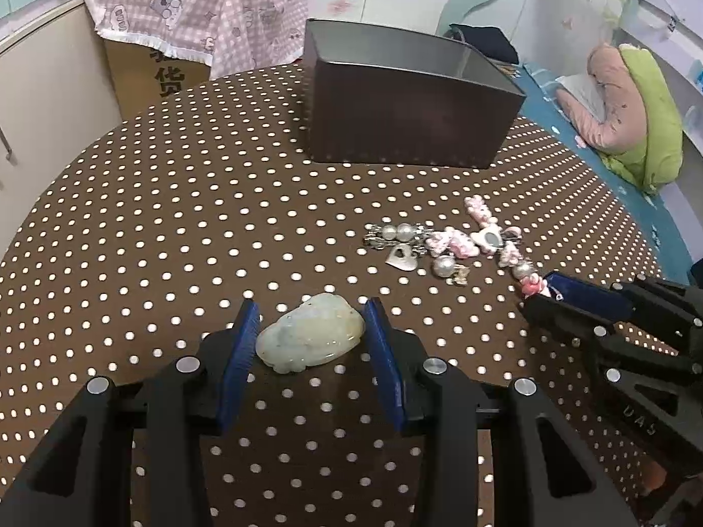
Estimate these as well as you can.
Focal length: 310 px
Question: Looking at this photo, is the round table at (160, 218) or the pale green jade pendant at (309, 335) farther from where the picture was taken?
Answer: The round table

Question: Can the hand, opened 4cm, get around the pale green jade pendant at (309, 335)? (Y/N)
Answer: Y

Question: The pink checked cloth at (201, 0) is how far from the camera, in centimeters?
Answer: 56cm

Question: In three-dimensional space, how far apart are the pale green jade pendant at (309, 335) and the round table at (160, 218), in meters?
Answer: 0.10m

